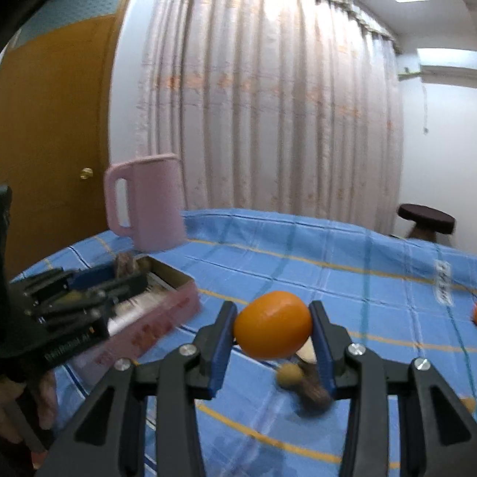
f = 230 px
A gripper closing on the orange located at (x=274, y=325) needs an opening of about 3.7 centimetres.
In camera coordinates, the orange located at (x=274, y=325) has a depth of 9.7 centimetres.
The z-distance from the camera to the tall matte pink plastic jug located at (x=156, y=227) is 45.5 centimetres.
